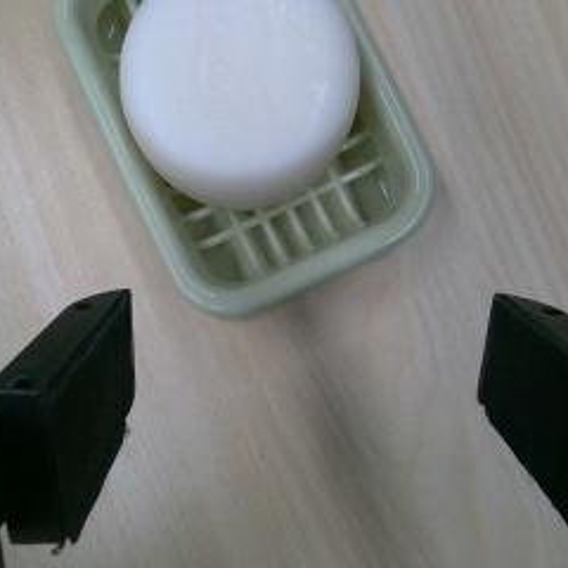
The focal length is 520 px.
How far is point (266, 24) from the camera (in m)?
0.133
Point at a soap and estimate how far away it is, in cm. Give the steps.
Pixel: (237, 95)
Edge pixels: (121, 105), (356, 105)
Span in the image = 356 - 121 = 235 px
Actual span ~ 6.2 cm
Distance = focal length * actual span / span in the image = 520 * 6.2 / 235 = 13.7 cm
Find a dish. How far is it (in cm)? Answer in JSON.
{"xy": [396, 202], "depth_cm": 15.6}
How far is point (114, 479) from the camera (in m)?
0.181
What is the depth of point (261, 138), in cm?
13.2
